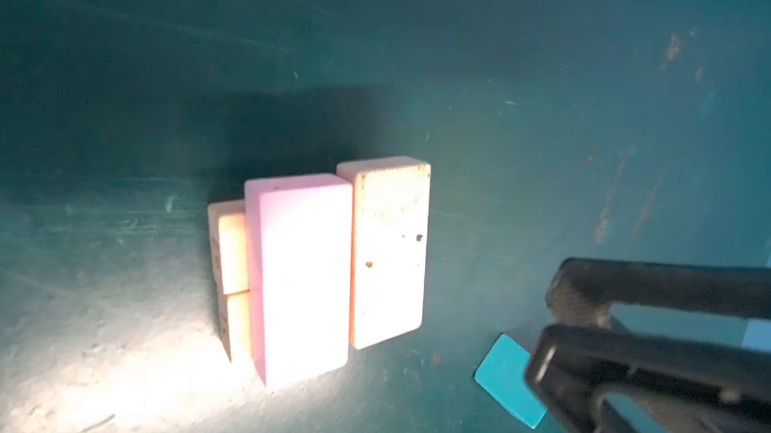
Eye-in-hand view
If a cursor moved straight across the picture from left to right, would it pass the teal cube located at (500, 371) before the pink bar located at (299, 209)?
no
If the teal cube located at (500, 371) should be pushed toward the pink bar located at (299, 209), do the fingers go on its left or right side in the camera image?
right
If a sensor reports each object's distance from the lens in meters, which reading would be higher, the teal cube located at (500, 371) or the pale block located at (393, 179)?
the teal cube
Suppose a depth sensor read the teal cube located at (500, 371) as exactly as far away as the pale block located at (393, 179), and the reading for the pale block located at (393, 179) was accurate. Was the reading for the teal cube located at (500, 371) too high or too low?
too low
